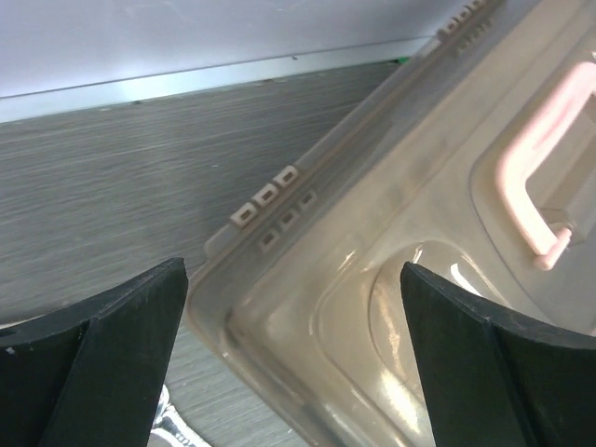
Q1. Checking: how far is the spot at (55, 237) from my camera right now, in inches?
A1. 11.8 in.

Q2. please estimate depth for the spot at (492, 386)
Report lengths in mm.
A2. 80 mm.

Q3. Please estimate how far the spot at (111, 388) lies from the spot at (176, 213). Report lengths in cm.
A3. 25.5 cm.

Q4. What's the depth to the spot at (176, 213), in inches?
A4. 13.0 in.

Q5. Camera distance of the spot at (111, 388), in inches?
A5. 3.5 in.

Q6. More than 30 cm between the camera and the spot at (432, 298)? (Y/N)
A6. N.

